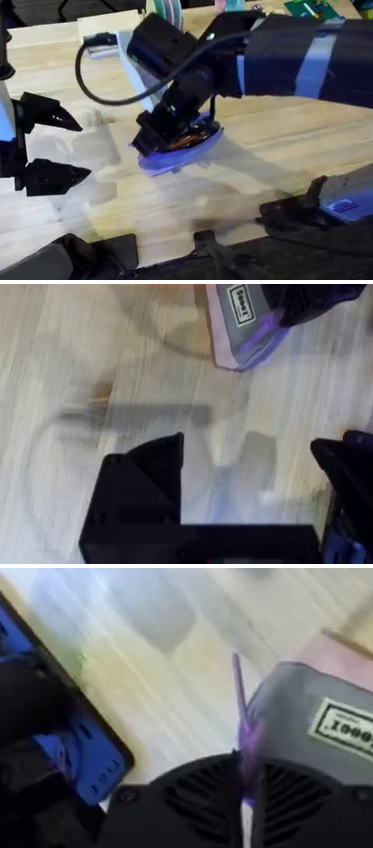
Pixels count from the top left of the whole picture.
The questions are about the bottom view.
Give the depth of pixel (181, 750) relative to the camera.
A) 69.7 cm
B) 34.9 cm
B) 34.9 cm
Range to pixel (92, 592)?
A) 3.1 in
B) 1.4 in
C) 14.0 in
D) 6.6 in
C) 14.0 in
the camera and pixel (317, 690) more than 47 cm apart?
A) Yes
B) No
B) No
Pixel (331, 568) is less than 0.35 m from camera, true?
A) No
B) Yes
B) Yes
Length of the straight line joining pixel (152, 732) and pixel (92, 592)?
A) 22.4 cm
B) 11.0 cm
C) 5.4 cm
B) 11.0 cm
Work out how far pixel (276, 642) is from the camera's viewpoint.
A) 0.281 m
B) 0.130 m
A) 0.281 m
